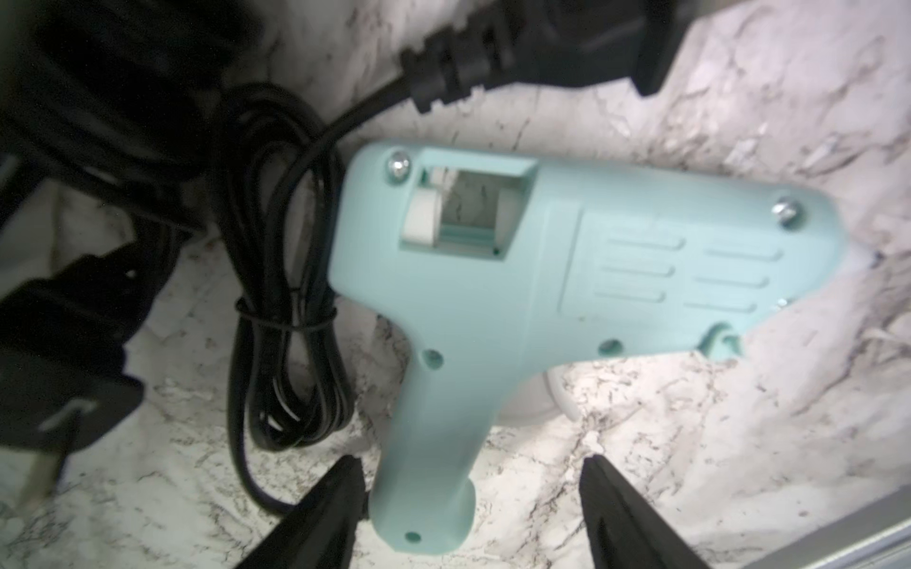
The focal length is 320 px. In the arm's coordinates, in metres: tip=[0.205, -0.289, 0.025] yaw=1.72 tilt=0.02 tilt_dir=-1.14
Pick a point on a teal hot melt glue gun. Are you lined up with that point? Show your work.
Teal hot melt glue gun: at (621, 259)
Where the gripper would land: (465, 469)
Offset right in the picture ≈ 0.028 m
Offset up in the picture ≈ 0.068 m
Picture right, in the arm's axes = (cos(yaw), sin(yaw)) = (cos(1.72), sin(1.72)) = (-0.149, 0.989)
Picture up, in the arm's axes = (-sin(yaw), cos(yaw)) = (-0.989, -0.149)
Move = offset right * picture right + offset up * picture up = 0.028 * (-0.149, 0.989) + 0.068 * (-0.989, -0.149) = (-0.071, 0.018) m
Target = tip + move = (0.205, -0.289) + (-0.071, 0.018) = (0.134, -0.271) m
Distance to move = sqrt((-0.071)^2 + 0.018^2) = 0.073 m
Lined up (within 0.02 m)? 0.073 >= 0.02, so no
